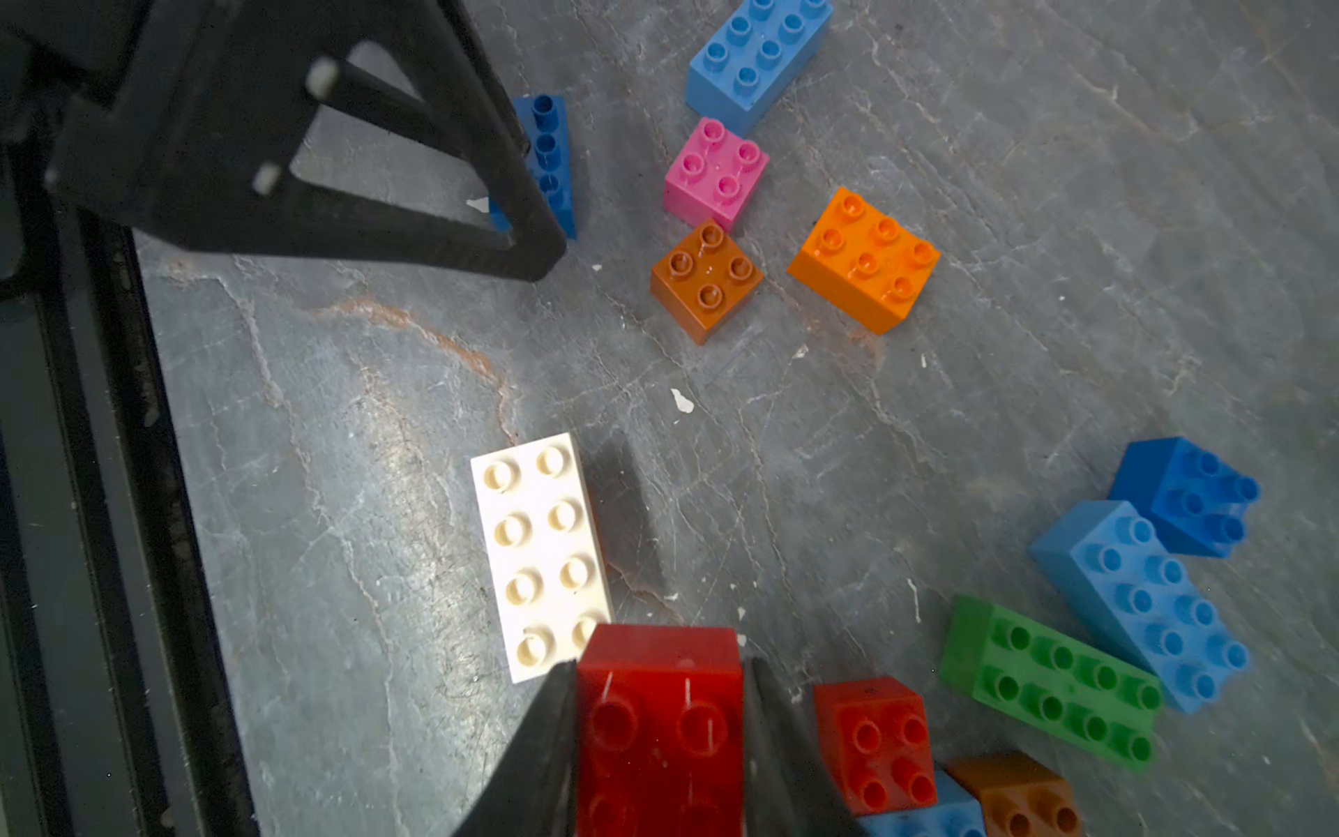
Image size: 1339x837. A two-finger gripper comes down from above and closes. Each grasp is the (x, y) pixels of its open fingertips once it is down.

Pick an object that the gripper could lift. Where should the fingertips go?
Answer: [[828, 343], [878, 199]]

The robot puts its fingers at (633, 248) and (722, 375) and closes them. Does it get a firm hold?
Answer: Yes

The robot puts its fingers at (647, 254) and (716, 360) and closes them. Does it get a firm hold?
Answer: Yes

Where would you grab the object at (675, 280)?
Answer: [[659, 250], [752, 323]]

